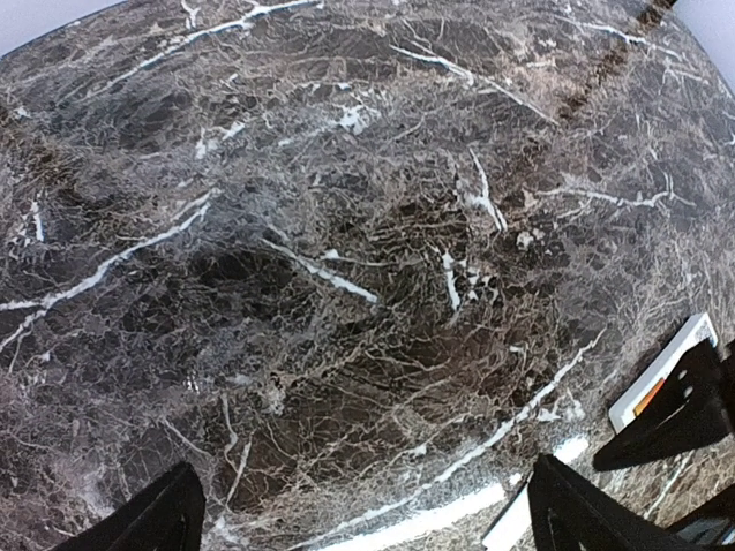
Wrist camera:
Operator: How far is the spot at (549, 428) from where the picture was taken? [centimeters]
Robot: About 24.9 centimeters.
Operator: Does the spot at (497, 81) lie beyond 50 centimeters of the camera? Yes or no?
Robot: No.
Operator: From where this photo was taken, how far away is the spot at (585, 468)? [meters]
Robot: About 0.244 meters.
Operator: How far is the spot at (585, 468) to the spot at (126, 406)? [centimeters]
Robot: About 32.9 centimeters.
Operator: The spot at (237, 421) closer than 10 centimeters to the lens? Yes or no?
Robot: No.
